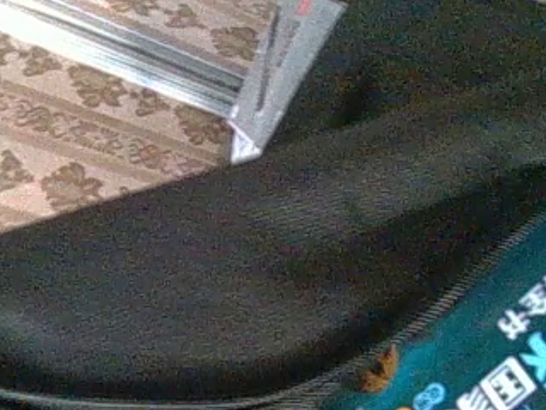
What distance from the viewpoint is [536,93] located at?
197 mm

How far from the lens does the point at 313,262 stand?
0.164 metres

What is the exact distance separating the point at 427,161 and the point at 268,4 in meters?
0.576

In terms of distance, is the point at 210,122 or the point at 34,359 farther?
the point at 210,122

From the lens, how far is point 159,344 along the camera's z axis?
0.148 metres

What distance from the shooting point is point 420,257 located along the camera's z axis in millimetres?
176

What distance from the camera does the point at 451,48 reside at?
0.303 meters

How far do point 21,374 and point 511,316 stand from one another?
21.4 cm

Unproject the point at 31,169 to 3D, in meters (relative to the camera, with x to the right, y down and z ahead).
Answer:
(-0.264, -0.038, 0.718)

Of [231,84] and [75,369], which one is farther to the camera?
[231,84]

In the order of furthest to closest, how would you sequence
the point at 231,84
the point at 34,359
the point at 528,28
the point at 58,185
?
the point at 231,84, the point at 58,185, the point at 528,28, the point at 34,359

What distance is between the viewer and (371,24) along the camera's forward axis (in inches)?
14.19

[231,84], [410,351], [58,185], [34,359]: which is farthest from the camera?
[231,84]

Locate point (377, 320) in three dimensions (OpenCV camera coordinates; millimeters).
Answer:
(26, 29, 166)

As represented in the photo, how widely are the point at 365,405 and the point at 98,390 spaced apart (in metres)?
0.203

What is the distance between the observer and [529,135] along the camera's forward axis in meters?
0.193

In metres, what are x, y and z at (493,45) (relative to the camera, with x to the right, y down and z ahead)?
(0.089, -0.064, 0.285)

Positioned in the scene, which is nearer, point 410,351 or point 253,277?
point 253,277

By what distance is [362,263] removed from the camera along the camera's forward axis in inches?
6.68

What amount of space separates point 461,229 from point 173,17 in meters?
0.635

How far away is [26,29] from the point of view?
74.3 centimetres

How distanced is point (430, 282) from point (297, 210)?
40 millimetres

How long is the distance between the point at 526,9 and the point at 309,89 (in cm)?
13.3
